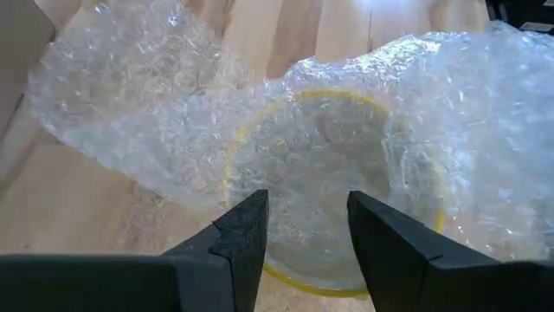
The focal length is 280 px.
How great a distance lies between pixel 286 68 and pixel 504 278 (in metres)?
0.252

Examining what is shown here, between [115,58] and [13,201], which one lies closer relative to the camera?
[13,201]

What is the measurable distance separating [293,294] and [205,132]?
141 millimetres

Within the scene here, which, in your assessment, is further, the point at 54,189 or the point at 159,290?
the point at 54,189

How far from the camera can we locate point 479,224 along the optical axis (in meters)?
0.204

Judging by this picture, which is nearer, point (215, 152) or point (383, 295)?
point (383, 295)

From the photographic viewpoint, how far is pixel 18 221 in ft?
0.661

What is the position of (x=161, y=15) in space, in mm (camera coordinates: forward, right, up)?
(295, -125, 152)

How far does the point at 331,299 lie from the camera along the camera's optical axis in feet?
0.615

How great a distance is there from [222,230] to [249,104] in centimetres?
18.6

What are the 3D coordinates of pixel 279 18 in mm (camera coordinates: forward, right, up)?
(297, 0, 148)

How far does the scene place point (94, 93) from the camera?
25.1 centimetres

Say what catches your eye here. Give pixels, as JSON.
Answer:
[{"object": "mug", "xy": [333, 185]}]

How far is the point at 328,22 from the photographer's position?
296mm

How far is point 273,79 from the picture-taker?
0.858 ft

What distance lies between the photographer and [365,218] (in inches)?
3.66

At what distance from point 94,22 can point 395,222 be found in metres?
0.345

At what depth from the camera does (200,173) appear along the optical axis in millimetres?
219
